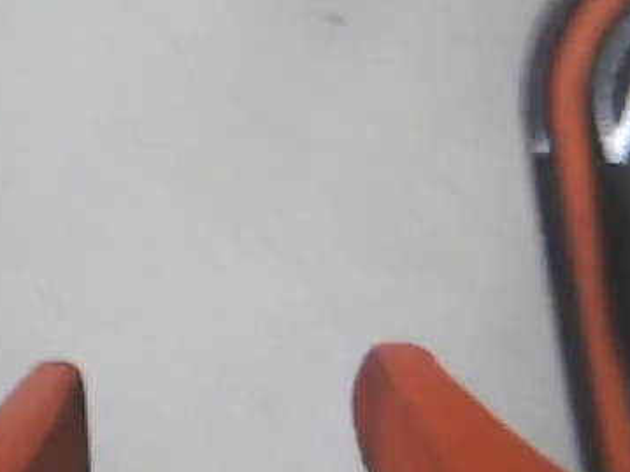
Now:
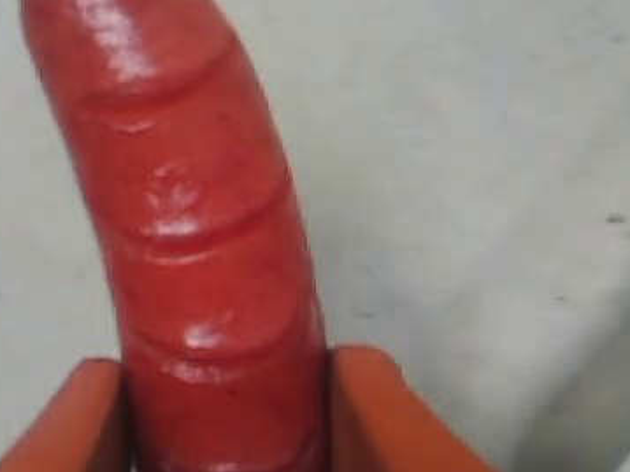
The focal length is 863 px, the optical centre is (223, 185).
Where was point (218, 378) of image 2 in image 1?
moved
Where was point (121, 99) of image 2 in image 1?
out of view
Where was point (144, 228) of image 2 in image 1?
out of view
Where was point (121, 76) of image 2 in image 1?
out of view
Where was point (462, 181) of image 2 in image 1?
out of view
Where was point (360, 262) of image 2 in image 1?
out of view
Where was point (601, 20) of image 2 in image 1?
out of view
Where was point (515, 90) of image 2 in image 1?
out of view
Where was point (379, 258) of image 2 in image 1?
out of view
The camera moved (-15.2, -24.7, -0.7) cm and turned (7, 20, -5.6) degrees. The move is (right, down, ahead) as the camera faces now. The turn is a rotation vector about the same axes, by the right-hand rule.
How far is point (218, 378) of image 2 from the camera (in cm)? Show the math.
In image 1: it moved, so can't triangulate
Estimated depth ≈ 10.2 cm
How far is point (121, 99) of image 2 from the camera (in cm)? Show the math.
In image 1: out of view, so can't triangulate
Estimated depth ≈ 9.9 cm
